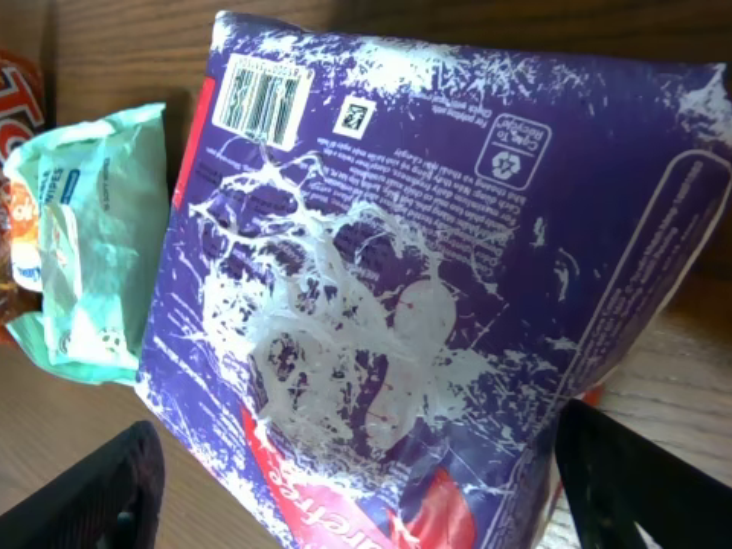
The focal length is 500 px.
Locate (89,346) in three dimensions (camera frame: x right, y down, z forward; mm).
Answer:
(-114, 30, 198)

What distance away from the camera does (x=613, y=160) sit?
0.08 meters

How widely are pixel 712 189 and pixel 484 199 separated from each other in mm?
33

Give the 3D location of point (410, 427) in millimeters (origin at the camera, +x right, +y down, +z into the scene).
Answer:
(8, 29, 95)

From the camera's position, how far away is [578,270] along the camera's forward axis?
8.0 centimetres

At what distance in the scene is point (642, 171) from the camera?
7.6 cm

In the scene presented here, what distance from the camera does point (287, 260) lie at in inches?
4.24

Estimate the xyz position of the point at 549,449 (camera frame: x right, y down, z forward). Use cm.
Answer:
(3.3, 3.1, 9.0)

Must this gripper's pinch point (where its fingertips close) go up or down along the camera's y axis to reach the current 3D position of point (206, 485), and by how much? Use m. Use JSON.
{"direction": "down", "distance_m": 0.061}

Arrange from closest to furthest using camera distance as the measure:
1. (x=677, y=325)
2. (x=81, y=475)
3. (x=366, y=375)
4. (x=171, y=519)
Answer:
(x=81, y=475) → (x=366, y=375) → (x=677, y=325) → (x=171, y=519)

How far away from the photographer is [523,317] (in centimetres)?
8.4

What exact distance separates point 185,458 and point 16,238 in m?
0.14

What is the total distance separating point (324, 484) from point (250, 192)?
67 millimetres

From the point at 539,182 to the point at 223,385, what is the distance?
86 mm

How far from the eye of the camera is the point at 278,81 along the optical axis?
0.369 feet

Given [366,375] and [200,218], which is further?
[200,218]

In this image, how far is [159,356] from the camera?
0.462 ft

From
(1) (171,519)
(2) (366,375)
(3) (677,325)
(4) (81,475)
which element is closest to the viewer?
(4) (81,475)

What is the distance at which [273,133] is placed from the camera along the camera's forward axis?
0.11 meters

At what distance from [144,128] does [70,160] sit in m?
0.03

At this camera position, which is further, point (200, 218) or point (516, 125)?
point (200, 218)

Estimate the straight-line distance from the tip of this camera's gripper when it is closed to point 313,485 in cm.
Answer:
1.9

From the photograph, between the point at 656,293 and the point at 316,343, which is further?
the point at 316,343

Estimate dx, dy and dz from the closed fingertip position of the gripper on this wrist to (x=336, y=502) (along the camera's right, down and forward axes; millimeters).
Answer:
(-2, 15, 11)

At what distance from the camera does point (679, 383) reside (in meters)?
0.12

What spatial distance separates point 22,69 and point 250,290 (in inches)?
10.13

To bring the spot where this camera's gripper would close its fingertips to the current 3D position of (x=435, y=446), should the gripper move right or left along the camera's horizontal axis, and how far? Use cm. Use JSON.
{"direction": "right", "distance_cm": 1.7}
